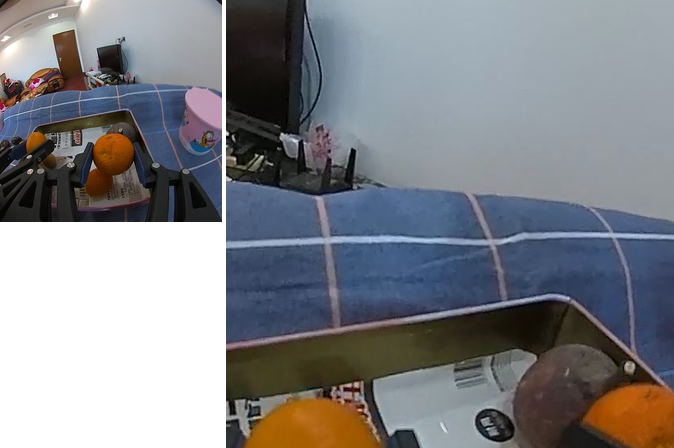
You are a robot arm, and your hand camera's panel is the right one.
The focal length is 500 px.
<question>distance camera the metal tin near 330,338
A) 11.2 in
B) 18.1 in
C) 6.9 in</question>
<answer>C)</answer>
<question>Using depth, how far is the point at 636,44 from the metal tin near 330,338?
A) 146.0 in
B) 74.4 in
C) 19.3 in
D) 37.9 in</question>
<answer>D)</answer>
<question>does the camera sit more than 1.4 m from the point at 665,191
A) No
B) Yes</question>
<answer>A)</answer>
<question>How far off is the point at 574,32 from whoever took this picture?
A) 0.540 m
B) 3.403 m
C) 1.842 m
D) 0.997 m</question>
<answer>D)</answer>
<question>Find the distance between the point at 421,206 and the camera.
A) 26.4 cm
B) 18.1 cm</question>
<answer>A)</answer>
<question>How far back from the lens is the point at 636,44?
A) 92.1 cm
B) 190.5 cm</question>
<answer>A)</answer>
